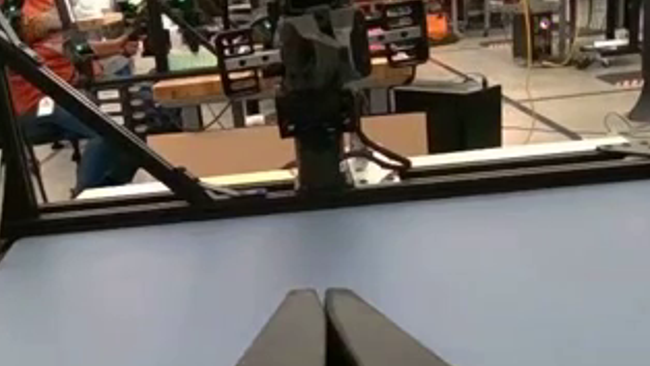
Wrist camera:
Does the point at <644, 282> or the point at <584, 94> sit farther from the camera?
The point at <584, 94>
Does the point at <390, 298> appear deeper in the image than the point at <263, 197>? Yes or no?
No
whats closer to the camera the point at <479, 34> or the point at <630, 85>
The point at <630, 85>
Give me the depth of the point at <423, 265>. Answer in metres. A rough figure will do.
~0.58 meters
What's the distance between the point at <263, 197> and the point at <479, 34>? Answer in metres. A rough figure will do.
~4.73 meters
